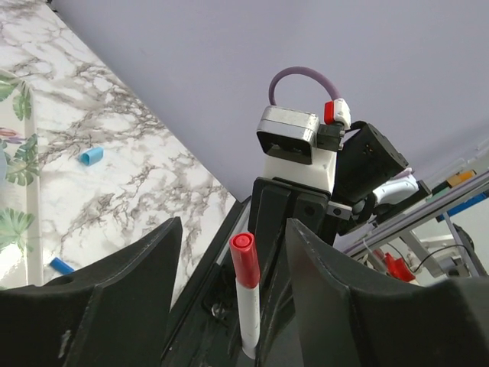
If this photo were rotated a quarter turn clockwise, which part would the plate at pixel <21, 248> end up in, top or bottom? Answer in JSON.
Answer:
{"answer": "top"}
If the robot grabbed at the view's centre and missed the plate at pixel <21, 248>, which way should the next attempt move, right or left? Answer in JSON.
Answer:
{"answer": "left"}
